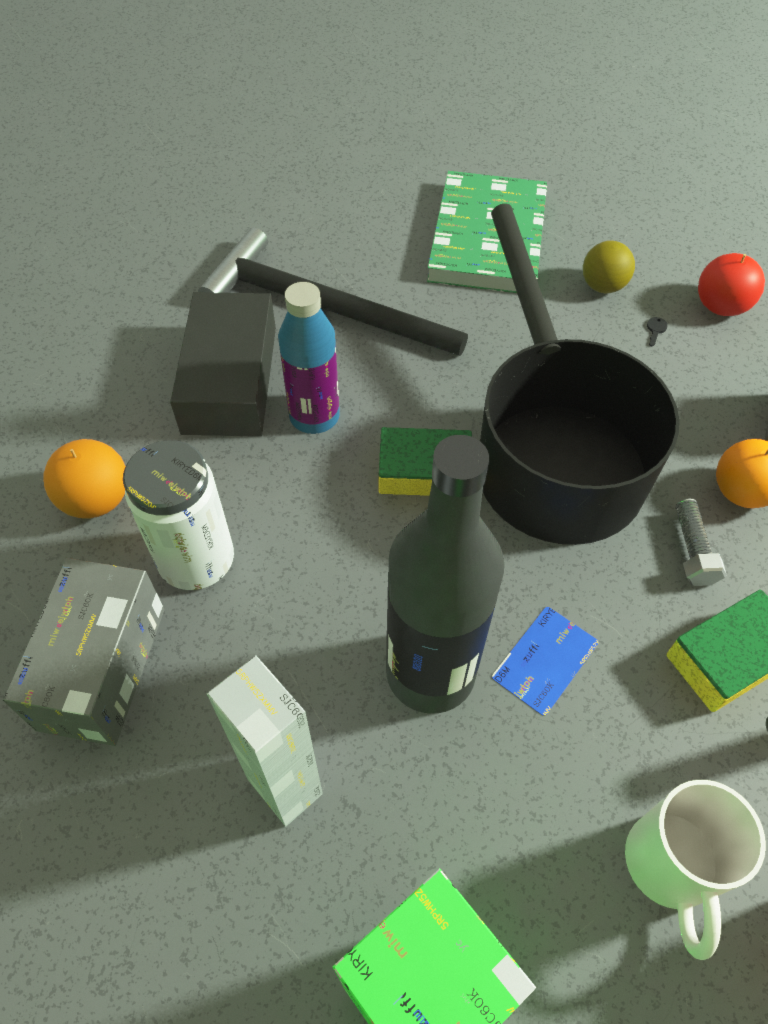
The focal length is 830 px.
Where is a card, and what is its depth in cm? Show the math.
Position in the image: (545, 660)
Opposite edges: (519, 641), (571, 678)
Apparent size = √((571 - 519)² + (678 - 641)²) = 64 px
Physical size ≈ 5.3 cm
Distance from the camera = focal length · physical size / apparent size = 830 · 5.3 / 64 = 68.7 cm
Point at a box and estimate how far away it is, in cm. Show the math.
Position in the image: (224, 365)
Opposite edges: (179, 358), (269, 369)
Apparent size = √((269 - 179)² + (369 - 358)²) = 91 px
Physical size ≈ 8.8 cm
Distance from the camera = focal length · physical size / apparent size = 830 · 8.8 / 91 = 80.3 cm
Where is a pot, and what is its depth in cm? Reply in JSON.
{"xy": [570, 424], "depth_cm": 84.3}
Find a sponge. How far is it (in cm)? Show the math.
Position in the image: (725, 652)
Opposite edges: (711, 617), (754, 686)
Apparent size = √((754 - 711)² + (686 - 617)²) = 81 px
Physical size ≈ 6.2 cm
Distance from the camera = focal length · physical size / apparent size = 830 · 6.2 / 81 = 63.5 cm
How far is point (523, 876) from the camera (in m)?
0.616
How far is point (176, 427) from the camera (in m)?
0.842
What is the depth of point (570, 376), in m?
0.818
